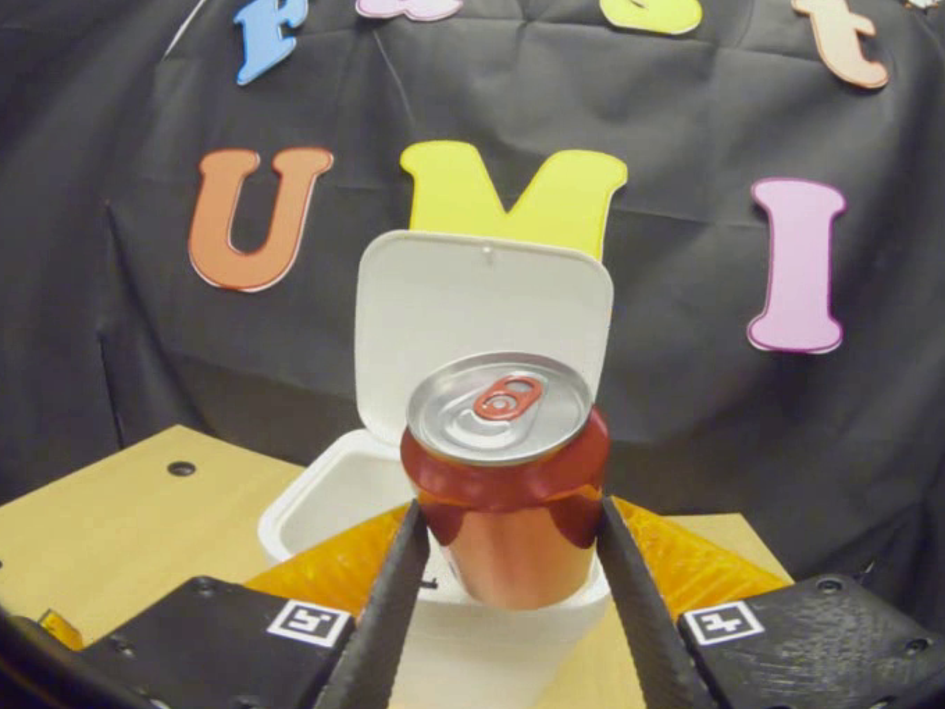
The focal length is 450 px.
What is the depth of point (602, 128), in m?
0.64
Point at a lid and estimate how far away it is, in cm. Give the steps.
Location: (463, 296)
Endpoints: (355, 335), (604, 345)
Size in the image = sqrt((604 - 355)^2 + (345 - 335)^2) = 249 px
Physical size: about 19.5 cm
Depth = focal length * physical size / size in the image = 450 * 19.5 / 249 = 35.2 cm
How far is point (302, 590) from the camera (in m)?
0.07
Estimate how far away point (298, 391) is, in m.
0.70
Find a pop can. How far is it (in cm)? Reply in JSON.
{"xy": [506, 431], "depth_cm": 10.6}
